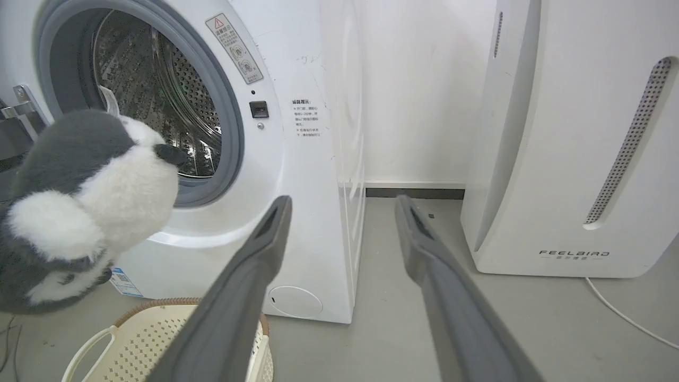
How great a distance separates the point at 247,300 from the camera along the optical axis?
0.226 ft

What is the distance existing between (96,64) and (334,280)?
1.875 ft

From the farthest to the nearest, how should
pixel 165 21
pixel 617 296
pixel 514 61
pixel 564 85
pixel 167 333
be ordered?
pixel 617 296 → pixel 167 333 → pixel 514 61 → pixel 564 85 → pixel 165 21

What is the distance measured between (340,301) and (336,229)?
7.39 inches

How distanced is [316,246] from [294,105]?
233mm

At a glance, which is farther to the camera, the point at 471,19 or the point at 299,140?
the point at 471,19

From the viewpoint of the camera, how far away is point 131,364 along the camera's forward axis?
468 millimetres

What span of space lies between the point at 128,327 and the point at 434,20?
3.095 ft

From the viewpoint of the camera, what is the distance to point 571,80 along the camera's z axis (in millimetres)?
378

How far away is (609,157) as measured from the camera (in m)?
0.42

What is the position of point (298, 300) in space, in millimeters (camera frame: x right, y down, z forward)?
(-80, 228, 531)

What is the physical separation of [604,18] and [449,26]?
374 mm

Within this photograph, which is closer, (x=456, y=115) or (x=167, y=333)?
(x=167, y=333)

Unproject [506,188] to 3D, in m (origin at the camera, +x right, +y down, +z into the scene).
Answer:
(0.333, 0.001, 0.511)

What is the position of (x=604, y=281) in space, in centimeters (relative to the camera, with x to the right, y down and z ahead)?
(64.4, 22.5, 59.9)

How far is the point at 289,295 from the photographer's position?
0.53 meters

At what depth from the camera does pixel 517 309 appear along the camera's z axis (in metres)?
0.57

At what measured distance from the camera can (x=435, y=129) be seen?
80.4 centimetres

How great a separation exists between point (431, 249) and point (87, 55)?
0.61 m

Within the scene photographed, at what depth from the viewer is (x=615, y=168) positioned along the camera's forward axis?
1.431ft

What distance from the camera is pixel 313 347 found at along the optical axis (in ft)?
1.78

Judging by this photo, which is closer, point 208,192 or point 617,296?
point 208,192

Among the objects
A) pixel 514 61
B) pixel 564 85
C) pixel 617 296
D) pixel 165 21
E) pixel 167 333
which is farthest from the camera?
pixel 617 296
